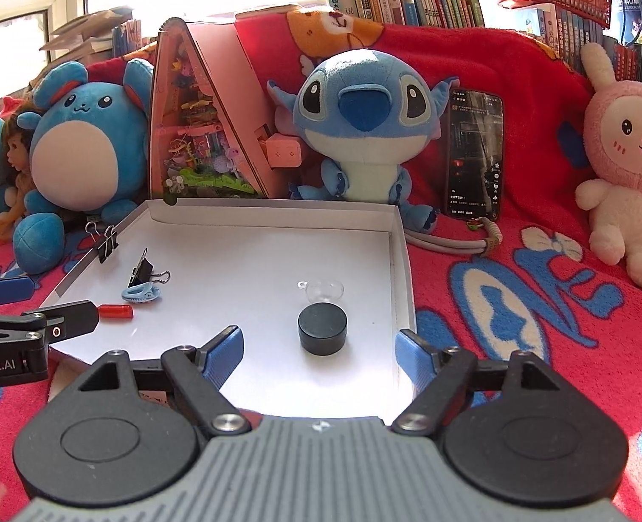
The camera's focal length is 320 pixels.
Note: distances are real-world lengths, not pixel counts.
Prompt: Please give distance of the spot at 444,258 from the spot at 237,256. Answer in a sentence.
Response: I'd say 20.1 centimetres.

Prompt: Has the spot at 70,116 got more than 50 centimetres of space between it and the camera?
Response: nope

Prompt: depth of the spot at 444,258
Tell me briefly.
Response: Estimated at 29.3 centimetres.

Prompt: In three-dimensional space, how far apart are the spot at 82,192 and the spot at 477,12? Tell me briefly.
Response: approx 58.6 centimetres

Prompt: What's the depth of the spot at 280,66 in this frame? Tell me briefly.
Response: Maybe 34.3 centimetres.

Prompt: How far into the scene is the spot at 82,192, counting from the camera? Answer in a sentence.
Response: It's roughly 31.1 centimetres from the lens.

